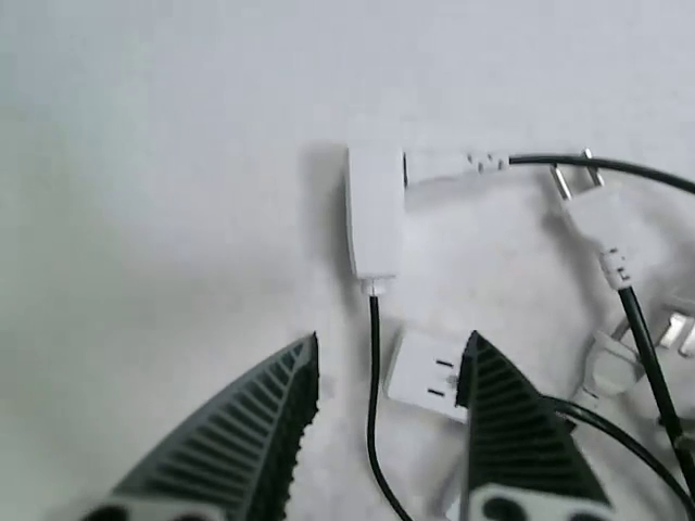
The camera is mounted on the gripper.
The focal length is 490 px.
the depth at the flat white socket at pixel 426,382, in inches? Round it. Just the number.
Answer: 7
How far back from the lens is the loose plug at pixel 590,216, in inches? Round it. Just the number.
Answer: 7
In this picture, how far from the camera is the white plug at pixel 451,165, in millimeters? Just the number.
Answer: 186
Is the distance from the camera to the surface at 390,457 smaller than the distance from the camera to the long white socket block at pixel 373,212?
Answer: no
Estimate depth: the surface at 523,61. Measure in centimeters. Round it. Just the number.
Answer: 19
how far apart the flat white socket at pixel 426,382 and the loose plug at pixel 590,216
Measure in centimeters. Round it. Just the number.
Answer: 9
